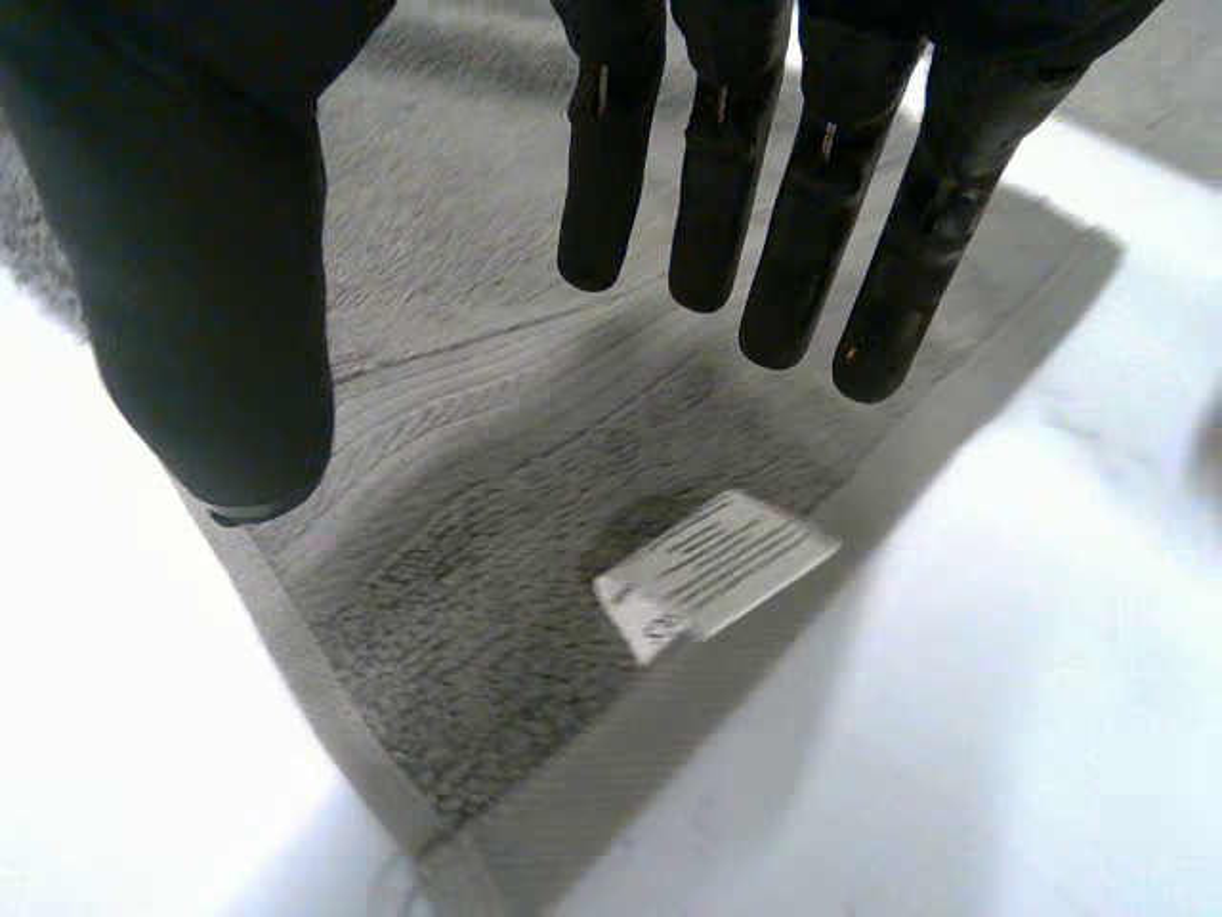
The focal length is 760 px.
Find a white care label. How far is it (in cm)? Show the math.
Pixel: (736, 553)
Edges: (682, 520), (745, 613)
Size in pixels = √((745 − 682)² + (613 − 520)²) = 112 px
Actual size ≈ 2.7 cm
Distance = focal length × actual size / size in pixels = 760 × 2.7 / 112 = 18.3 cm
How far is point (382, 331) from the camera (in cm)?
20.6
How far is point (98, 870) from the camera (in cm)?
11.2
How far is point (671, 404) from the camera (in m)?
0.214
